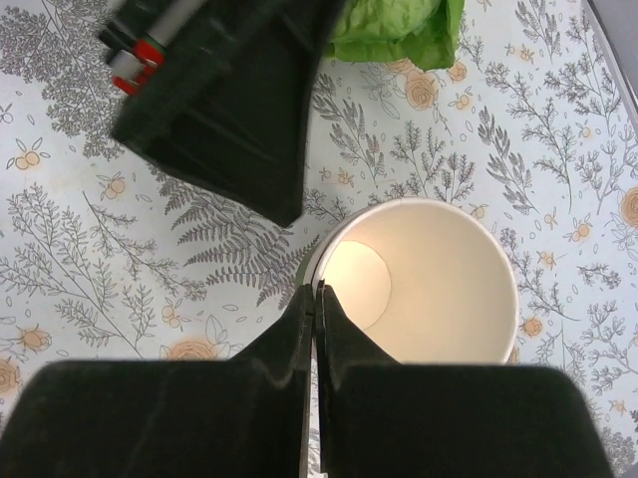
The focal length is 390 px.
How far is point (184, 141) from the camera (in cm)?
13.6
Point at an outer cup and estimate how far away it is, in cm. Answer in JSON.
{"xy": [422, 278], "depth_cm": 20.2}
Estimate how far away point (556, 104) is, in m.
0.36
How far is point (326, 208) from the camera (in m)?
0.33
